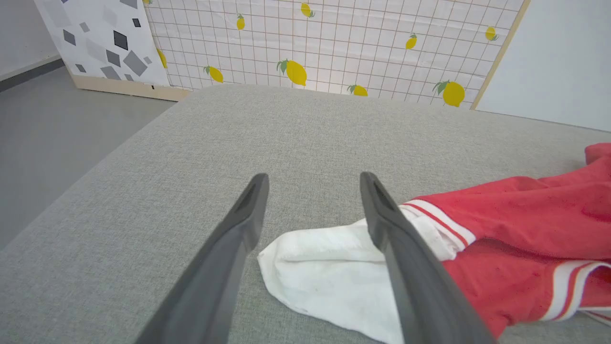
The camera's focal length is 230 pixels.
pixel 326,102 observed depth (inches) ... 14.6
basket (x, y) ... no basket in this image
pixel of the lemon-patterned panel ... 333,43
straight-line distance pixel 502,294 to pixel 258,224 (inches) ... 6.3
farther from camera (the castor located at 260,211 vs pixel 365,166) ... no castor in this image
